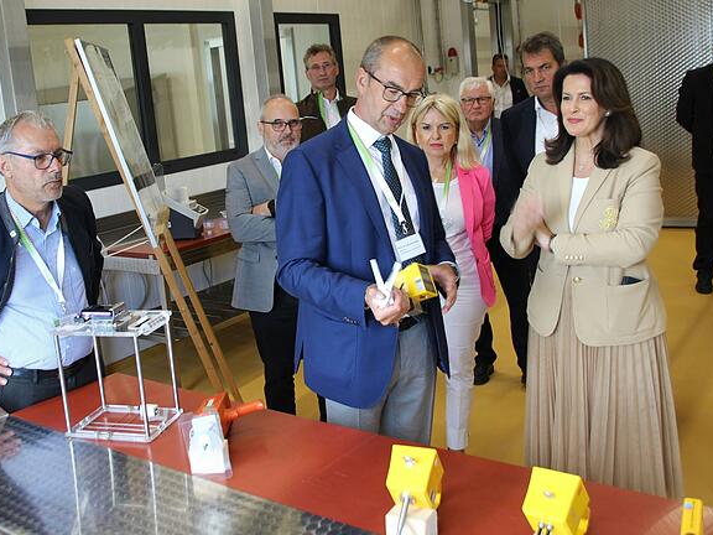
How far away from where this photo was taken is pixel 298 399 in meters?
4.38

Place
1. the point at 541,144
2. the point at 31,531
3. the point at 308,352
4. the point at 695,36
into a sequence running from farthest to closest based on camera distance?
the point at 695,36 > the point at 541,144 > the point at 308,352 > the point at 31,531

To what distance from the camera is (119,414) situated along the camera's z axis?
2115 millimetres

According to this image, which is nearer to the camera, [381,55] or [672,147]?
[381,55]

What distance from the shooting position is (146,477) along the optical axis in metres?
1.73

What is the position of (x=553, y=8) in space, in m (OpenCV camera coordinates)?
(2.21, -2.91, 9.00)

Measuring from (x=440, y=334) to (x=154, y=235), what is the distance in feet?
3.49

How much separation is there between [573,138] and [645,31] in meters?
5.70

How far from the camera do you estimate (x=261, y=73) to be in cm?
611

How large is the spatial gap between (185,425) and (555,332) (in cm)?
134

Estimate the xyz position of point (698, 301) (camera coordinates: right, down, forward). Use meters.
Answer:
(2.40, 0.24, 5.68)

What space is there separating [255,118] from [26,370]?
4.15 m

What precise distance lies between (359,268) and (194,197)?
3.77m

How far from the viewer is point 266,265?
3430mm

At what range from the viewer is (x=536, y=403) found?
8.99 ft

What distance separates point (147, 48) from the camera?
5465 millimetres

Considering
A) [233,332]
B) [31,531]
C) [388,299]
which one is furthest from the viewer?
[233,332]

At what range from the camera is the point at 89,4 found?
4869 millimetres

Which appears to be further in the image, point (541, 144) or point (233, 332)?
point (233, 332)

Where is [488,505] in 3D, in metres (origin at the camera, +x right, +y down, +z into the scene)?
(0.25, 0.45, 1.50)

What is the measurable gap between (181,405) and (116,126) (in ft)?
3.76

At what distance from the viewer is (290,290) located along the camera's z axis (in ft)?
6.84

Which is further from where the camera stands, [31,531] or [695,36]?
[695,36]
